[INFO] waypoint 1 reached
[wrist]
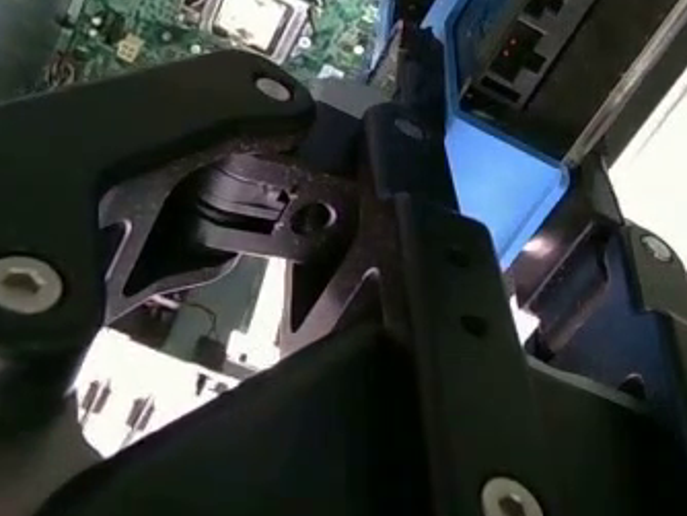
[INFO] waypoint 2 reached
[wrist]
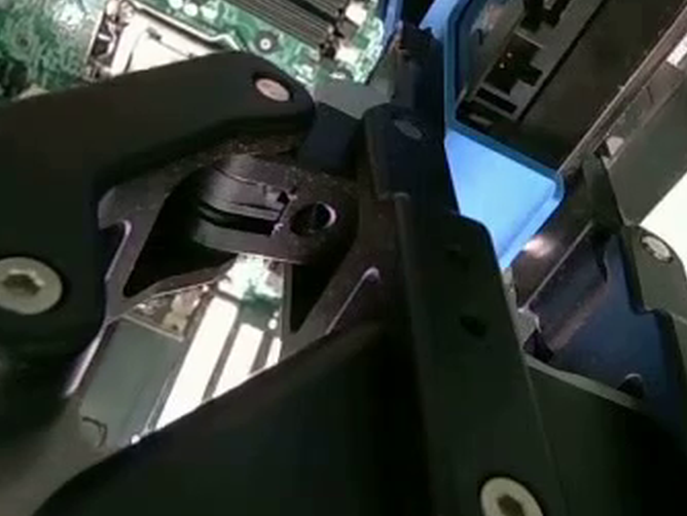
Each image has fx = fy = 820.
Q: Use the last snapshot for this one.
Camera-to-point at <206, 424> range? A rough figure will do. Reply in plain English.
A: I'd estimate 0.07 meters.
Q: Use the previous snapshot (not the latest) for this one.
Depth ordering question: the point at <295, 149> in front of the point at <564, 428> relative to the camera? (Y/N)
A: N
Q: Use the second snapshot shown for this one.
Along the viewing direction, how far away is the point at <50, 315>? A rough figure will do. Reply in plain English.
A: I'd say 0.07 meters.
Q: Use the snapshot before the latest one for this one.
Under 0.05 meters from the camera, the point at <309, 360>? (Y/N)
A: N
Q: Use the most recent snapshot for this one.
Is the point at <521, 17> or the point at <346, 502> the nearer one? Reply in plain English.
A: The point at <346, 502> sits closer.
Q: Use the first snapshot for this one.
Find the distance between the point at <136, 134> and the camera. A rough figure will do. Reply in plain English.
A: The camera is 0.09 meters from the point at <136, 134>.
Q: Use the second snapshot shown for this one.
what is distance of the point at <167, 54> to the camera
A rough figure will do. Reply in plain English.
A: I'd say 0.40 meters.
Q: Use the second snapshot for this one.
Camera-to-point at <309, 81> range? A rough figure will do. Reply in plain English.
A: Roughly 0.40 meters from the viewpoint.
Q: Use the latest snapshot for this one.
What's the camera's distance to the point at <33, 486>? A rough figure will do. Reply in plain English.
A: It's roughly 0.07 meters from the lens.
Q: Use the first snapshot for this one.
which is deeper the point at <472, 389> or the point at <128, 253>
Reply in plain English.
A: The point at <128, 253>, I'd say.
